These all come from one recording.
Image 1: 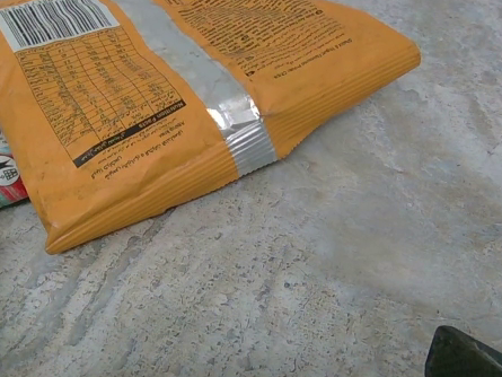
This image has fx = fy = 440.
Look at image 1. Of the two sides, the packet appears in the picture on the left.
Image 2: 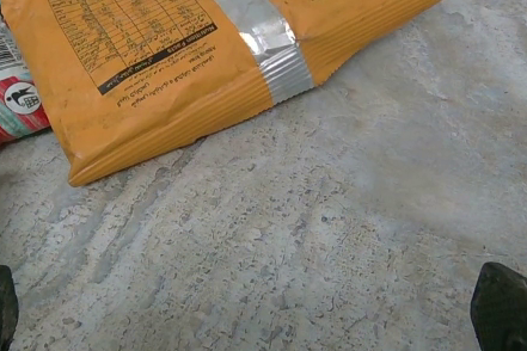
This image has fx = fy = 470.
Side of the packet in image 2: left.
